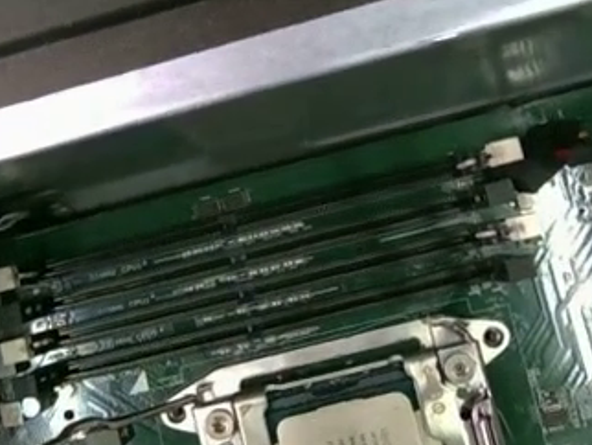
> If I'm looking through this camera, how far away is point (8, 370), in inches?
~7.9 in
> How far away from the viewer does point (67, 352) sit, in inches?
~8.0 in
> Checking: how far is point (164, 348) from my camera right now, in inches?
~8.0 in
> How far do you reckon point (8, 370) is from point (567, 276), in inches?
~6.2 in
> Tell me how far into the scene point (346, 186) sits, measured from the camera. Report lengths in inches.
~8.1 in
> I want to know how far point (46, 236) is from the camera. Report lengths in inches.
~8.0 in
